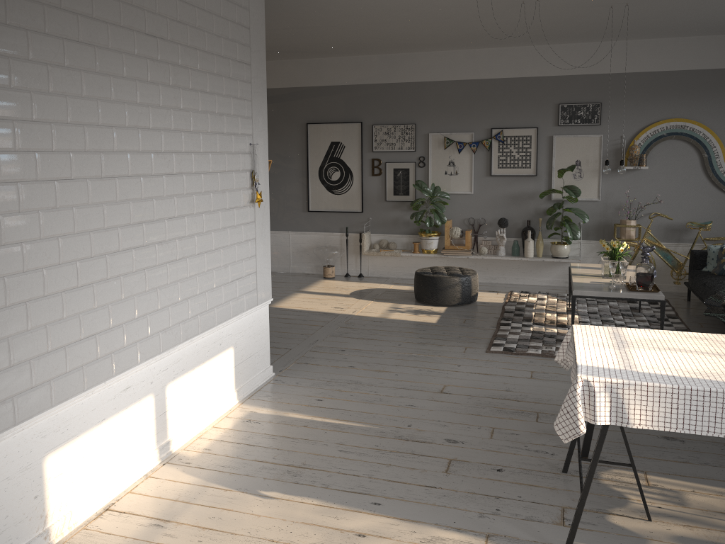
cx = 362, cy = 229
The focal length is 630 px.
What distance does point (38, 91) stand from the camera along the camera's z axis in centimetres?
255

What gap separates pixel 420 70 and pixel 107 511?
6548mm

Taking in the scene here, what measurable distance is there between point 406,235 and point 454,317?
2.22 meters

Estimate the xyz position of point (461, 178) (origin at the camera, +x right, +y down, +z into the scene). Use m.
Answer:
(1.30, -0.66, 8.17)

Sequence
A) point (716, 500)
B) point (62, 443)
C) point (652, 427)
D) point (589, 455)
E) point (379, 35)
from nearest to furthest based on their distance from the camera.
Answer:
point (652, 427) < point (62, 443) < point (716, 500) < point (589, 455) < point (379, 35)

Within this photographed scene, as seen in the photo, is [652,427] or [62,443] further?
[62,443]

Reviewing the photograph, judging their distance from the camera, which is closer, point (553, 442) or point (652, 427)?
point (652, 427)

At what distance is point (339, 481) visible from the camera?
320 cm

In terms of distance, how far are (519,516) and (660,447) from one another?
1172 mm

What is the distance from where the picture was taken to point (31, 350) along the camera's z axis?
2543 millimetres

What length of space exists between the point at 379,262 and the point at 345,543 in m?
6.04

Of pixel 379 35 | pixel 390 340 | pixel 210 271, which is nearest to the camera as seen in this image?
pixel 210 271

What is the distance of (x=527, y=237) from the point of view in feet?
25.7

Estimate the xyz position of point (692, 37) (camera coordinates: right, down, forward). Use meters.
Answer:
(3.80, -2.21, 7.23)

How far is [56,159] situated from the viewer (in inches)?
104

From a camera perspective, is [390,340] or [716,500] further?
[390,340]

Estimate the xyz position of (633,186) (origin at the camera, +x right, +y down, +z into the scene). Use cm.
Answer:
(328, -51, 759)

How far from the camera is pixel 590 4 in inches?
223

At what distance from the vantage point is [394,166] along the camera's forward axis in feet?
27.6

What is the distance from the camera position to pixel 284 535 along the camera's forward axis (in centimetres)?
274

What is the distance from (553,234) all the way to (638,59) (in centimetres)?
229

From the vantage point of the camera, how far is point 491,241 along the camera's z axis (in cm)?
810

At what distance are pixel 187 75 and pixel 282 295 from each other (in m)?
4.30
